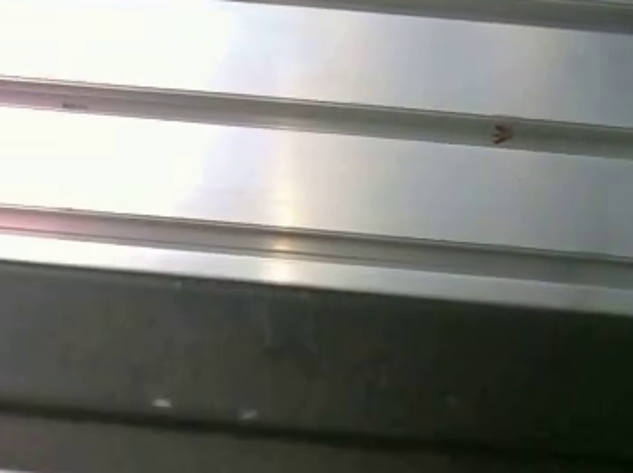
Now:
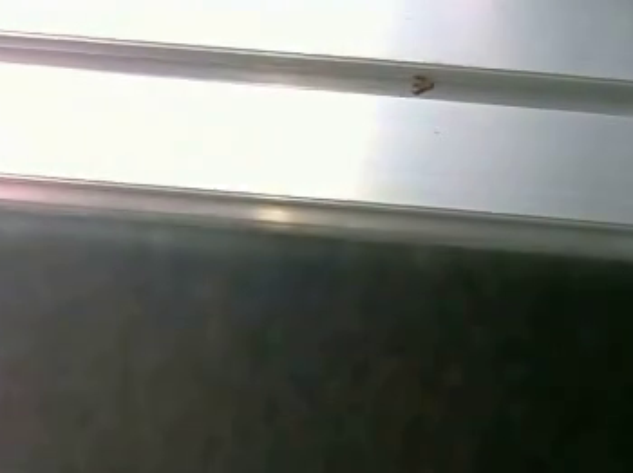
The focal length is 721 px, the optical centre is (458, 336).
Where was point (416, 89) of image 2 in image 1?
[497, 139]
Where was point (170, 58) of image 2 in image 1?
[273, 110]
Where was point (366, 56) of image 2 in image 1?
[448, 110]
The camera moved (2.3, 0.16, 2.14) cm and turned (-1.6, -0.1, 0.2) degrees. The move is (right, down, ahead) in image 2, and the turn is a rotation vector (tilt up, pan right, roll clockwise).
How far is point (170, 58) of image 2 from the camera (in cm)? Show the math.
Same point in image 1: (273, 110)
Lens distortion: small
With the camera's turn undone = (273, 110) rotated by (1.6, 0.1, -0.2) degrees = (272, 88)
Shift in x = 272 − 170 = 102 px
Pixels from centre = 272 − 458 = -186 px
Depth = (focal length × move right − pixels from centre × move ahead) / shift = (721 × 2.3 − (-186) × 2.14) / 102 = (1658.3 − (-398.04)) / 102 = 2056.34 / 102 = 20.2 cm
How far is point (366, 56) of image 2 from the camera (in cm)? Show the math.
Same point in image 1: (448, 110)
Lens distortion: small
With the camera's turn undone = (448, 110) rotated by (1.6, 0.1, -0.2) degrees = (448, 88)
Shift in x = 448 − 366 = 82 px
Pixels from centre = 448 − 458 = -10 px
Depth = (focal length × move right − pixels from centre × move ahead) / shift = (721 × 2.3 − (-10) × 2.14) / 82 = (1658.3 − (-21.4)) / 82 = 1679.7 / 82 = 20.5 cm
